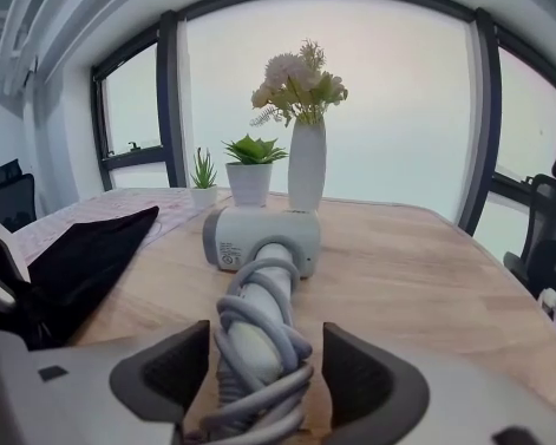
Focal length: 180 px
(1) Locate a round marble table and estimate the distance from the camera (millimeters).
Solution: The camera can't see the round marble table from here.
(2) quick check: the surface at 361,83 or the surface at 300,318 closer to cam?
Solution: The surface at 300,318
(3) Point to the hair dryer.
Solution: 263,241
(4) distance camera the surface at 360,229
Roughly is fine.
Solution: 315 millimeters
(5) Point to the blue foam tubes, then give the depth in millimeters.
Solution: I don't see the blue foam tubes anywhere in the frame.
